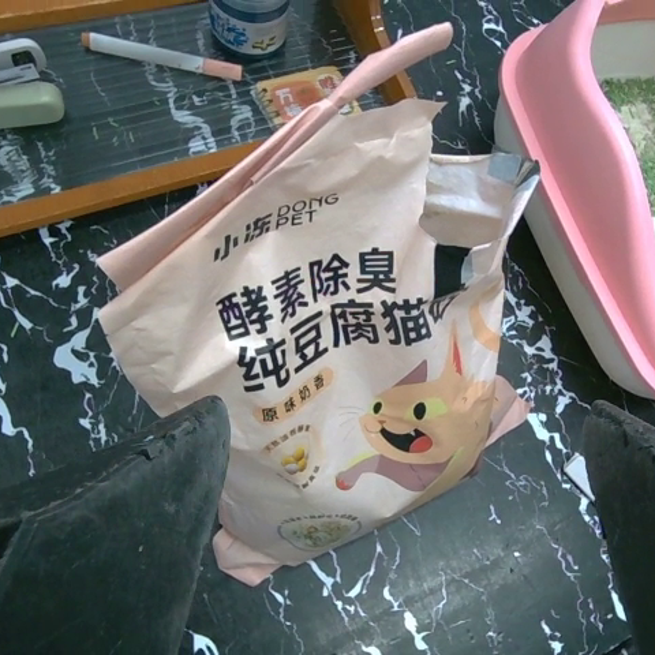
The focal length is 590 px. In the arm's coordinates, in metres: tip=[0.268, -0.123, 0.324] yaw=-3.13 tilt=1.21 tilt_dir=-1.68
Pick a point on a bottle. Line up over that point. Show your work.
Bottle: at (249, 33)
Going straight down, the gripper lands at: (312, 466)
Offset right in the image ≈ -0.060 m
Offset up in the image ≈ 0.352 m
Image right, in the arm's axes = (cos(yaw), sin(yaw)) = (cos(-3.13), sin(-3.13)) = (-1.000, -0.012)
Image up, in the arm's axes = (-sin(yaw), cos(yaw)) = (0.012, -1.000)
Move = offset right × image right + offset up × image up = -0.060 × (-1.000, -0.012) + 0.352 × (0.012, -1.000) = (0.064, -0.351) m
Goal = tip + move = (0.268, -0.123) + (0.064, -0.351) = (0.332, -0.474) m
Distance to move = √(0.064² + (-0.351)²) = 0.357 m
Lined up before the move (within 0.02 m)? 0.357 ≥ 0.02, so no
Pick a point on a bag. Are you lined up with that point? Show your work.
Bag: at (310, 303)
Going straight down, the gripper lands at: (312, 466)
Offset right in the image ≈ -0.010 m
Offset up in the image ≈ 0.077 m
Image right, in the arm's axes = (cos(yaw), sin(yaw)) = (cos(-3.13), sin(-3.13)) = (-1.000, -0.012)
Image up, in the arm's axes = (-sin(yaw), cos(yaw)) = (0.012, -1.000)
Move = offset right × image right + offset up × image up = -0.010 × (-1.000, -0.012) + 0.077 × (0.012, -1.000) = (0.011, -0.077) m
Goal = tip + move = (0.268, -0.123) + (0.011, -0.077) = (0.279, -0.200) m
Distance to move = √(0.011² + (-0.077)²) = 0.078 m
Lined up (within 0.02 m)? 0.078 ≥ 0.02, so no
